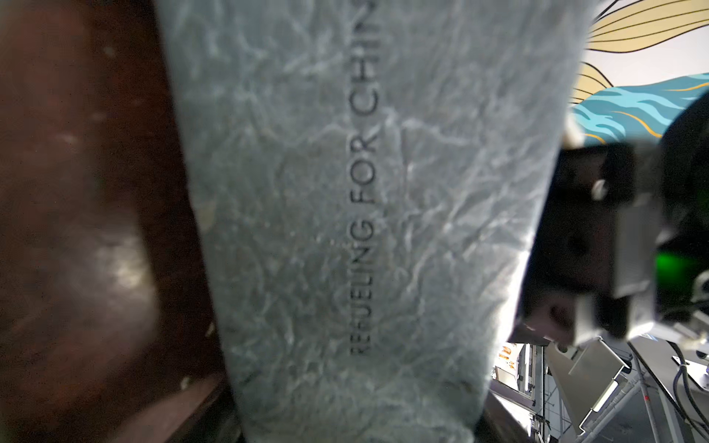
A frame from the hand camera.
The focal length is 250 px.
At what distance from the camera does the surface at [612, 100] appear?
Estimated at 44.0 cm.
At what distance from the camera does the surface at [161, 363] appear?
Estimated at 6.7 cm.
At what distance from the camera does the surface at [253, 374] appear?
Estimated at 6.3 cm.
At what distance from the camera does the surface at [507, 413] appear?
Estimated at 6.4 cm.
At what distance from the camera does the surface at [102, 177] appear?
Estimated at 4.9 cm.
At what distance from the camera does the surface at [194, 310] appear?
Estimated at 7.2 cm.
